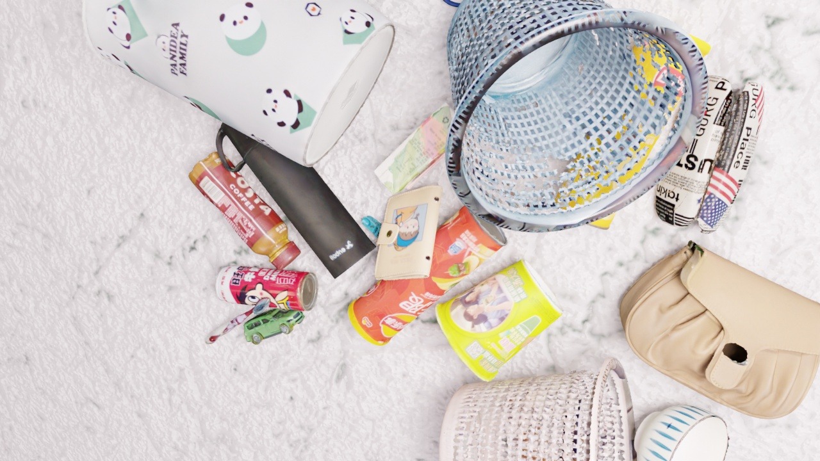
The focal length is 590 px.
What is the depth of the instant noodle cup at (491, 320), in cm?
70.5
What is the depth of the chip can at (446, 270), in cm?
73.4
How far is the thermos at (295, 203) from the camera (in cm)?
75.7
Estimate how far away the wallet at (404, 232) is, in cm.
71.5
